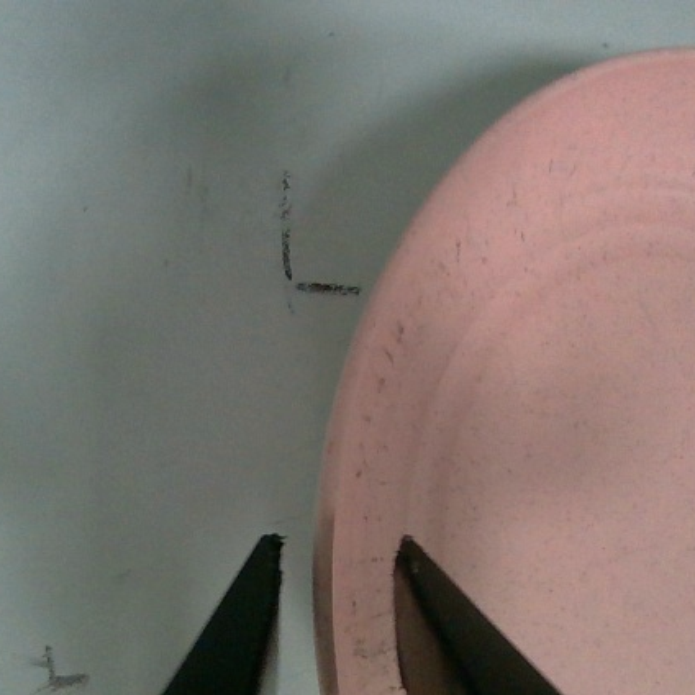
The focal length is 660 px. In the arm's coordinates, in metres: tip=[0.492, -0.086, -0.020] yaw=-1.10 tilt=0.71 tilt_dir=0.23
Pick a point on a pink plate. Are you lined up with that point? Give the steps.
Pink plate: pixel (563, 405)
Where the gripper would land if lowered straight down: (263, 531)
Error right in the image ≈ 0.068 m
Error up in the image ≈ 0.029 m
Image right, in the arm's axes = (cos(yaw), sin(yaw)) = (cos(-1.10), sin(-1.10)) = (0.454, -0.891)
Image up, in the arm's axes = (-sin(yaw), cos(yaw)) = (0.891, 0.454)
Move = error right * image right + error up * image up = 0.068 * (0.454, -0.891) + 0.029 * (0.891, 0.454) = (0.057, -0.047) m
Goal = tip + move = (0.492, -0.086) + (0.057, -0.047) = (0.549, -0.133) m
Distance to move = sqrt(0.057^2 + (-0.047)^2) = 0.074 m
Lined up (within 0.02 m)? 0.074 >= 0.02, so no
